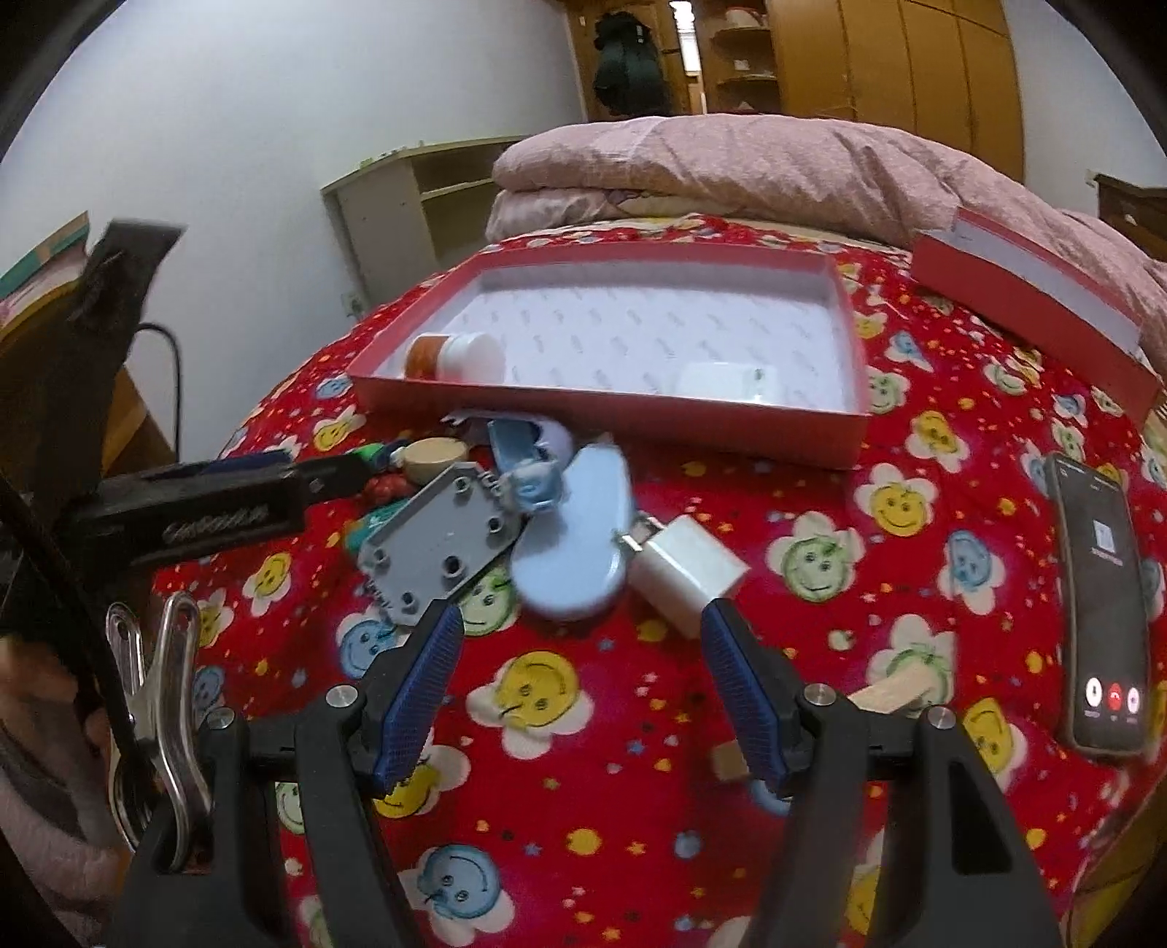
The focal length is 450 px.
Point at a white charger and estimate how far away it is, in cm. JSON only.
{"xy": [685, 566], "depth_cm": 13.3}
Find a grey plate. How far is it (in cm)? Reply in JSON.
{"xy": [438, 547], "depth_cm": 17.3}
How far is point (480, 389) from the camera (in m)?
0.203
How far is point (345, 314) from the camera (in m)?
1.347
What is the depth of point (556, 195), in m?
0.715
